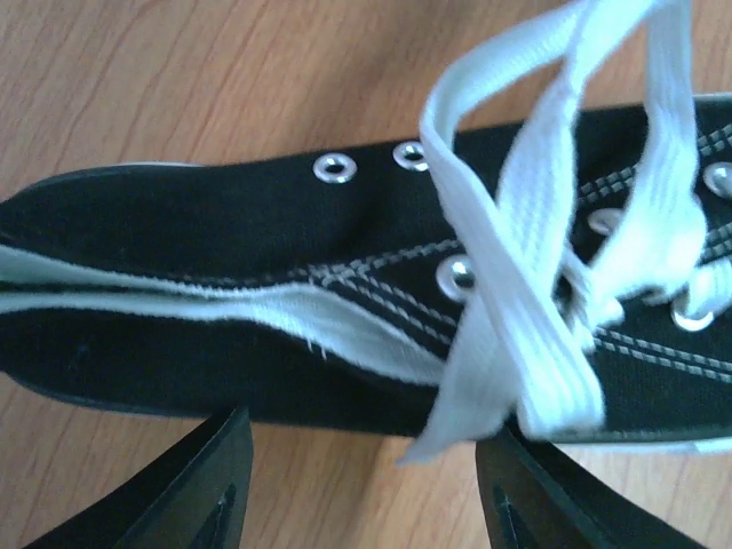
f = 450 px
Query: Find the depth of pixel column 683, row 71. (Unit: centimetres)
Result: 10.0
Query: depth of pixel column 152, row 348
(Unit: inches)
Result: 3.6
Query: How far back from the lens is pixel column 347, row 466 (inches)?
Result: 5.1
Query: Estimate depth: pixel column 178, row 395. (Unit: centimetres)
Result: 9.3
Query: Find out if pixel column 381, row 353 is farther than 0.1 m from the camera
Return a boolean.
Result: false
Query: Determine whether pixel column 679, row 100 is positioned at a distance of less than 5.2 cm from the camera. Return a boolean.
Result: false
